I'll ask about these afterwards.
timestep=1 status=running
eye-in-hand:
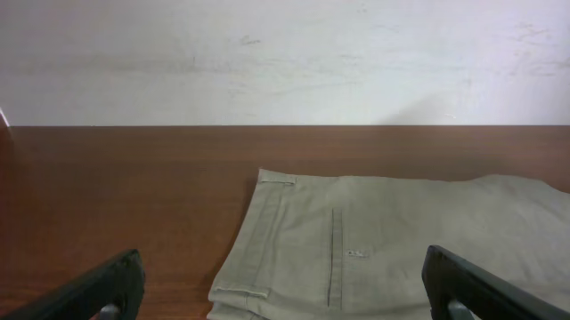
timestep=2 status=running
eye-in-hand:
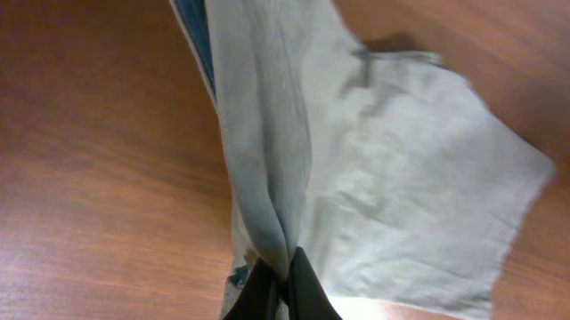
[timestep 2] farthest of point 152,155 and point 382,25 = point 382,25
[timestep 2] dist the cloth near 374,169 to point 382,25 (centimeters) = 16.1
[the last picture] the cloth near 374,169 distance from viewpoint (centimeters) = 32.9
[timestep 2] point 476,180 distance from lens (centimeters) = 38.1
